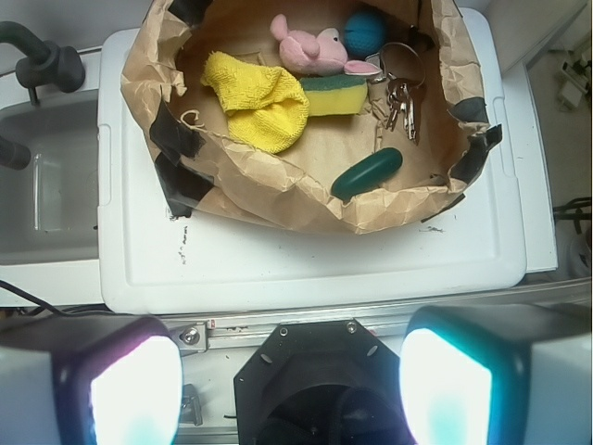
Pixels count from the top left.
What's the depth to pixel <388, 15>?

Looks like 26.5 cm.

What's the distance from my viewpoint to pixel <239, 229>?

28.7 cm from the camera.

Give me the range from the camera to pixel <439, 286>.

28.0 cm or so.

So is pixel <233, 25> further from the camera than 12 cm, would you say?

yes

